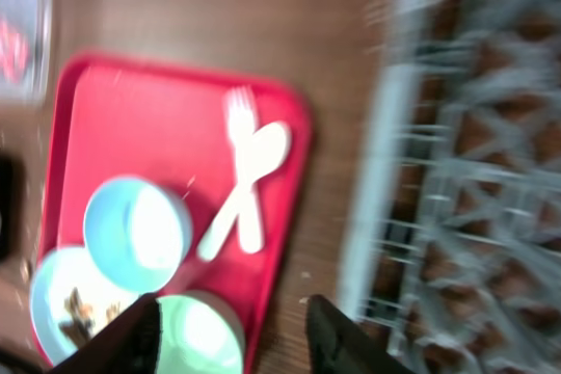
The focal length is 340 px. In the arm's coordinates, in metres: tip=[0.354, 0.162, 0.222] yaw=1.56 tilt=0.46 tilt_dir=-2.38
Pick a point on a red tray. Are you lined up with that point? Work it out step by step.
Red tray: at (139, 126)
Where the gripper would land: (316, 200)
Error right in the image ≈ -0.195 m
Error up in the image ≈ 0.072 m
Image right, in the arm's axes = (cos(yaw), sin(yaw)) = (cos(1.56), sin(1.56)) = (0.011, 1.000)
Image up, in the arm's axes = (-sin(yaw), cos(yaw)) = (-1.000, 0.011)
Move = error right × image right + error up × image up = -0.195 × (0.011, 1.000) + 0.072 × (-1.000, 0.011) = (-0.074, -0.194) m
Target = tip + move = (0.354, 0.162) + (-0.074, -0.194) = (0.280, -0.032) m
Length of the move = √((-0.074)² + (-0.194)²) = 0.208 m
Lined up (within 0.02 m)? 0.208 ≥ 0.02, so no
